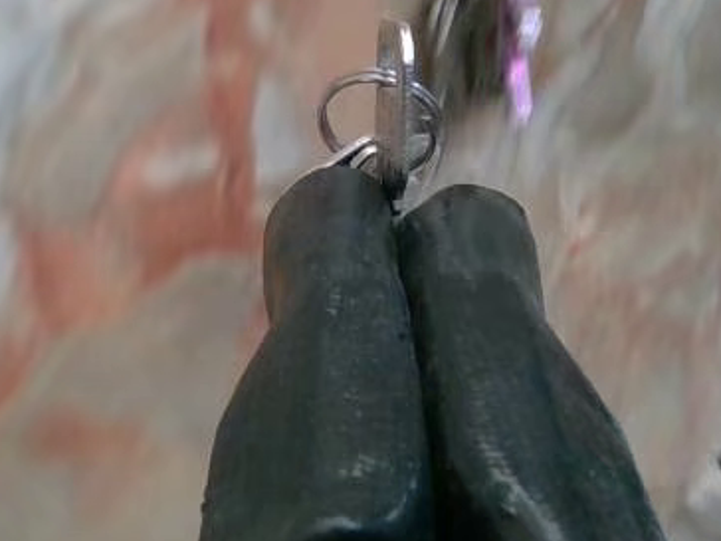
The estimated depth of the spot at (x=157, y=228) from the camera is two hundred twenty-one millimetres.
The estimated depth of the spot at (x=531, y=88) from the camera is three hundred twelve millimetres.
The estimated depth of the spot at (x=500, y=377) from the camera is sixty-four millimetres.
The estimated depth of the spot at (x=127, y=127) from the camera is two hundred millimetres.
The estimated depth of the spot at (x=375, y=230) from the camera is eighty-six millimetres.
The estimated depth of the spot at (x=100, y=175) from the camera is two hundred one millimetres.
